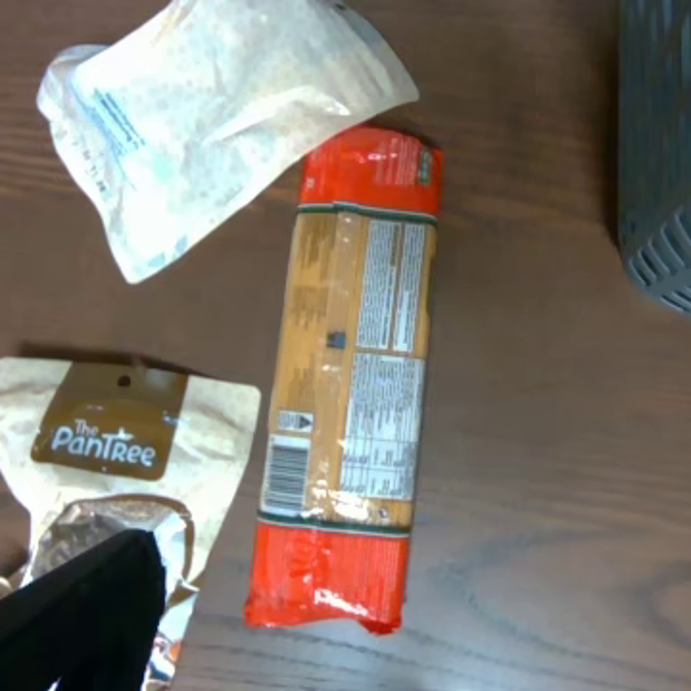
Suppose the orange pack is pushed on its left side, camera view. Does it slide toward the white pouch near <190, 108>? No
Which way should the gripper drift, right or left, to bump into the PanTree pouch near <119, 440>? Left
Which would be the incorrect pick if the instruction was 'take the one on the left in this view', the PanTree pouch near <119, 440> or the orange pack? The orange pack
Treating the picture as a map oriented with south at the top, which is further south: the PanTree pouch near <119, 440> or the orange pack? The PanTree pouch
